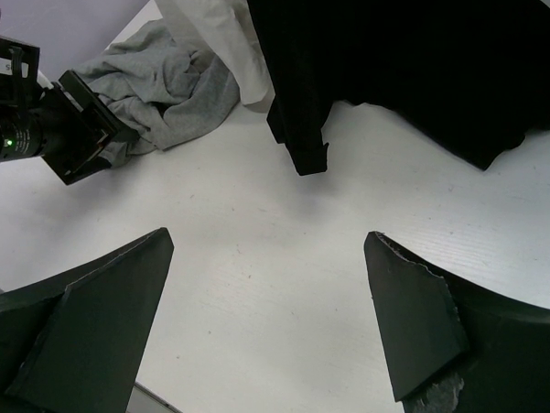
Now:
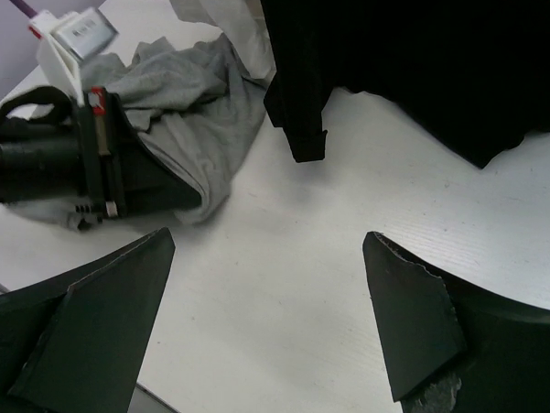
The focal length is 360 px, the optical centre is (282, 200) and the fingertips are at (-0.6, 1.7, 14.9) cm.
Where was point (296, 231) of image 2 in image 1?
[305, 242]
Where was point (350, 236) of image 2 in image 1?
[358, 245]
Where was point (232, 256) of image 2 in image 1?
[244, 270]
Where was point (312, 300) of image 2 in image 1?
[323, 309]
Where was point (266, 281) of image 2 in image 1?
[278, 292]
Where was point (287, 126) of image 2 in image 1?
[289, 142]
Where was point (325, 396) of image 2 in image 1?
[338, 401]
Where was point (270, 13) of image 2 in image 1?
[263, 35]
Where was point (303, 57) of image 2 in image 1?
[296, 76]
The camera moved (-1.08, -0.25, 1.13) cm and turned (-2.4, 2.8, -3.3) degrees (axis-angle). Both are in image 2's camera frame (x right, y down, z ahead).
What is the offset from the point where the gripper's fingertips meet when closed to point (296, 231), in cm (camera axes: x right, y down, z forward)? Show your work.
Same point in image 1: (305, 242)
Lens distortion: small
With the camera's turn undone = (305, 242) rotated by (2.4, -2.8, 3.3) degrees = (285, 227)
Shift in x = 285 − 296 = -11 px
Pixels from centre = 285 − 282 = 3 px
Depth = (focal length × move right − pixels from centre × move ahead) ÷ shift = (360 × (-1.08) − 3 × 1.13) ÷ (-11) = (-388.8 − 3.39) ÷ (-11) = -392.19 ÷ (-11) = 35.7 cm
Right of the camera = (x − centre x) × depth ÷ focal length = (296 − 282) × 35.7 ÷ 360 = 1.4 cm
Down from the camera = (y − centre y) × depth ÷ focal length = (231 − 200) × 35.7 ÷ 360 = 3.1 cm
From the fingertips = (right, down, depth) − fingertips = (1.4, 3.1, 35.7) − (-0.6, 1.7, 14.9) = (2.0, 1.4, 20.8) cm
Between the fingers? no
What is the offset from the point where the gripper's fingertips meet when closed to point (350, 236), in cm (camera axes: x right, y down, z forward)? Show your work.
Same point in image 1: (358, 245)
Lens distortion: small
With the camera's turn undone = (358, 245) rotated by (2.4, -2.8, 3.3) degrees = (337, 233)
Shift in x = 337 − 350 = -13 px
Pixels from centre = 337 − 282 = 55 px
Depth = (focal length × move right − pixels from centre × move ahead) ÷ shift = (360 × (-1.08) − 55 × 1.13) ÷ (-13) = (-388.8 − 62.15) ÷ (-13) = -450.95 ÷ (-13) = 34.7 cm
Right of the camera = (x − centre x) × depth ÷ focal length = (350 − 282) × 34.7 ÷ 360 = 6.6 cm
Down from the camera = (y − centre y) × depth ÷ focal length = (236 − 200) × 34.7 ÷ 360 = 3.5 cm
From the fingertips = (right, down, depth) − fingertips = (6.6, 3.5, 34.7) − (-0.6, 1.7, 14.9) = (7.2, 1.8, 19.8) cm
Between the fingers? no
